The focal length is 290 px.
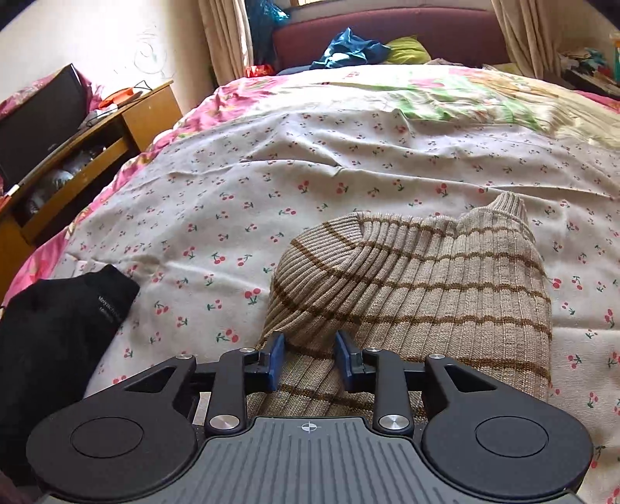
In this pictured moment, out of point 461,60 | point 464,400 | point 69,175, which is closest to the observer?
point 464,400

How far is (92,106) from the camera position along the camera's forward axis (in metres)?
0.95

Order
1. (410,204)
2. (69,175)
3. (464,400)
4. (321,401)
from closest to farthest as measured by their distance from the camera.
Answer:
(464,400) → (321,401) → (410,204) → (69,175)

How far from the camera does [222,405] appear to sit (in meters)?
0.06

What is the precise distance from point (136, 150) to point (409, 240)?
132.0 cm

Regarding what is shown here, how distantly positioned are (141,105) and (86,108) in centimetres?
37.3

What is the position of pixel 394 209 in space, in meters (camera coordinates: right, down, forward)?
(0.085, -0.060, 0.283)

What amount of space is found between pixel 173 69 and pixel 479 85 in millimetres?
1983

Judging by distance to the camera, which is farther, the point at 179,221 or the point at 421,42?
the point at 421,42

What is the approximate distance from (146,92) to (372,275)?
1.47 meters

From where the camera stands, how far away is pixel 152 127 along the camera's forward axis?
108.3 centimetres

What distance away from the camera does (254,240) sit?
28.5cm

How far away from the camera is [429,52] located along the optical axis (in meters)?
1.31

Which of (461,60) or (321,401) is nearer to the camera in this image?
(321,401)

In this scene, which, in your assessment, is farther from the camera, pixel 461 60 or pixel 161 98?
pixel 461 60

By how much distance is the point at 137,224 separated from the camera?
1.175 ft

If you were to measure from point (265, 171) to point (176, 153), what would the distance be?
0.33 metres

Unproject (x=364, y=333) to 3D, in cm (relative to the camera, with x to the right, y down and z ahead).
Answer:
(2.7, 3.3, 14.1)

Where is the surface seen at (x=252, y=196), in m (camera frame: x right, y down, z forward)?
(-0.066, -0.082, 0.320)

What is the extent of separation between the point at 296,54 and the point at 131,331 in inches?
82.75

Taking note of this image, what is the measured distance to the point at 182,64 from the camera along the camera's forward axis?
5.212ft

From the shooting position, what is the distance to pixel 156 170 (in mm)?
502

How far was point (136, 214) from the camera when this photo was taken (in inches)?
14.68
